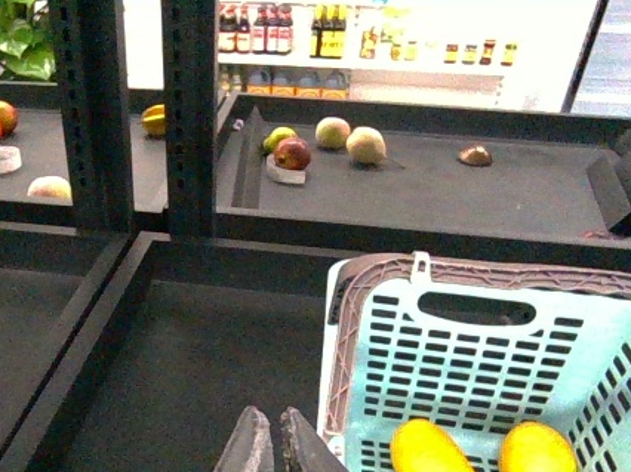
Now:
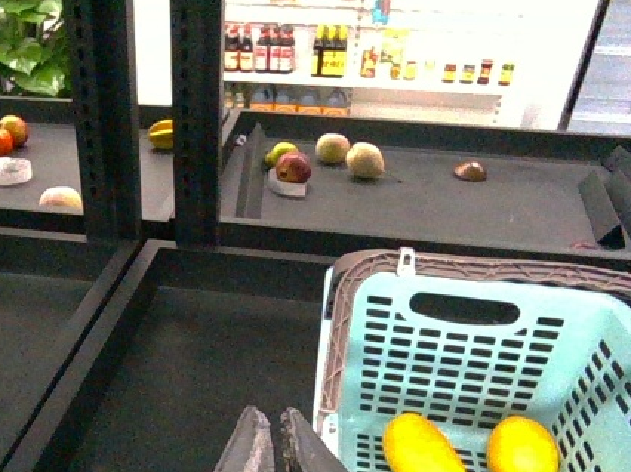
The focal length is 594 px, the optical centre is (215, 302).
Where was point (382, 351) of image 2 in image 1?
[388, 353]
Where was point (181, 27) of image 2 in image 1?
[172, 7]
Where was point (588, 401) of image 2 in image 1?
[610, 408]
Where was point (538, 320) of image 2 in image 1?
[555, 321]
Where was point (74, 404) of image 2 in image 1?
[61, 412]
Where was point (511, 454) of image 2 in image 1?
[526, 464]
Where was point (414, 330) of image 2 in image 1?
[422, 331]
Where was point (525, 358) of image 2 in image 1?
[540, 361]
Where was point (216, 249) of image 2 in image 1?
[212, 241]
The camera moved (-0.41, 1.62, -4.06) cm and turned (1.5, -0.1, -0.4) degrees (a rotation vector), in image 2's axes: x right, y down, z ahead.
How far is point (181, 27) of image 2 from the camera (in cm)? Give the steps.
Same point in image 1: (172, 7)
Lens distortion: small
Without the rotation = (172, 7) rotated by (-1.5, 0.1, 0.4) degrees = (176, 26)
Parallax in x = 176 - 181 = -5 px, too small to triangulate
Estimated depth ≈ 76.6 cm
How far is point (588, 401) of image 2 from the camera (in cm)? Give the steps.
Same point in image 1: (610, 408)
Lens distortion: small
Without the rotation = (610, 408) rotated by (-1.5, 0.1, 0.4) degrees = (613, 427)
Parallax in y = 427 - 401 = 26 px
Pixels from centre = 427 - 302 = 125 px
Depth = (focal length * move down - pixels from centre * move ahead) / parallax = (594 * 1.62 - 125 * (-4.06)) / 26 = (962.28 - (-507.5)) / 26 = 1469.78 / 26 = 56.5 cm
